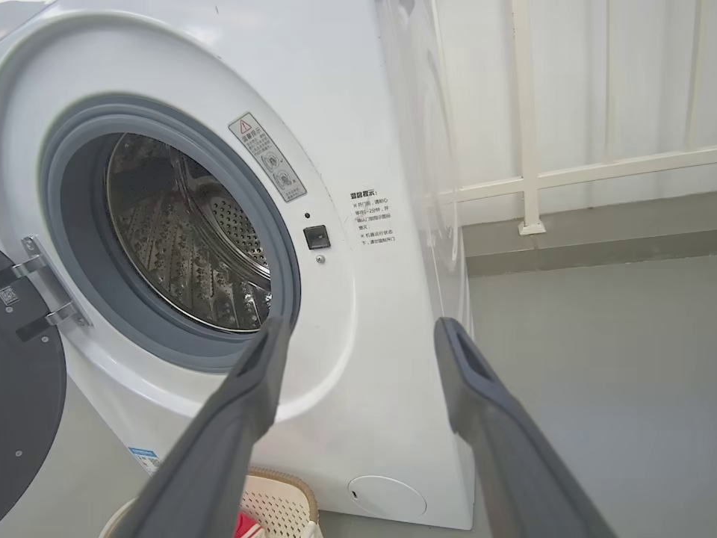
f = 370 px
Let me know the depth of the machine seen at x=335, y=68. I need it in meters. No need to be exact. 0.23 m, roughly.
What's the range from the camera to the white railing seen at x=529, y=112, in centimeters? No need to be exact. 80 cm or so.
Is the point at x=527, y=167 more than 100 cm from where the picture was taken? no
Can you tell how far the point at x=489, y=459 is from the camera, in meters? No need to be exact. 0.07 m or so.
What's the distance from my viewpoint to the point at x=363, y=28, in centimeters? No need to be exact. Around 21 cm.
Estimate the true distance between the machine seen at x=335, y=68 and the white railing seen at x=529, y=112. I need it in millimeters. It's about 725 mm.
